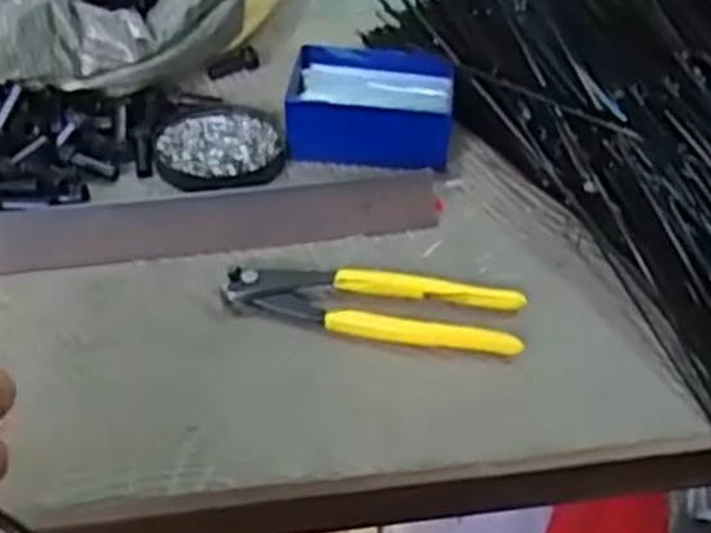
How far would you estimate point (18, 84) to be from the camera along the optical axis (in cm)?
62.8

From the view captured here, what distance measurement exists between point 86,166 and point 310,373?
8.95 inches

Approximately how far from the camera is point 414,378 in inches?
19.42

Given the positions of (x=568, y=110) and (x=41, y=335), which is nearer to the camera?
(x=41, y=335)

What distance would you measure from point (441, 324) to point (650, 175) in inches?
6.47

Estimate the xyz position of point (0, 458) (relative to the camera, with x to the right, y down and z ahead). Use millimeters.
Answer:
(-124, 67, 334)

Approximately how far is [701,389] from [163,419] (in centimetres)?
27.6

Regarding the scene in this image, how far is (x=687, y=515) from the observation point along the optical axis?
1129mm

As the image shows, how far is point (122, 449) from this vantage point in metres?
0.45

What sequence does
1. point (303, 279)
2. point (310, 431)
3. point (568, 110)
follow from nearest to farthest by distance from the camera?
point (310, 431) < point (303, 279) < point (568, 110)

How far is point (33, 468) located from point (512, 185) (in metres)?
0.35

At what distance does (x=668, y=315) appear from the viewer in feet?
1.69

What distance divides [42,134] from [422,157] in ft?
0.81

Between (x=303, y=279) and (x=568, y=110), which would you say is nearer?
(x=303, y=279)

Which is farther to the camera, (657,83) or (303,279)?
(657,83)

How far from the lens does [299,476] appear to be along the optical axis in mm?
444

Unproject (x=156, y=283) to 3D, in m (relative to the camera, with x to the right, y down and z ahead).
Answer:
(-0.113, 0.010, 0.545)

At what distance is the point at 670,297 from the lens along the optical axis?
521 millimetres

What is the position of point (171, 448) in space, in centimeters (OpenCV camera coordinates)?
(-8.8, 8.8, 45.5)

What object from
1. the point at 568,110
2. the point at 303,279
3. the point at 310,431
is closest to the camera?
the point at 310,431

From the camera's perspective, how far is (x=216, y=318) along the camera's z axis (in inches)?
20.58

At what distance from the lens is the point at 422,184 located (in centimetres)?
59.9

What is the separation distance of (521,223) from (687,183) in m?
0.10
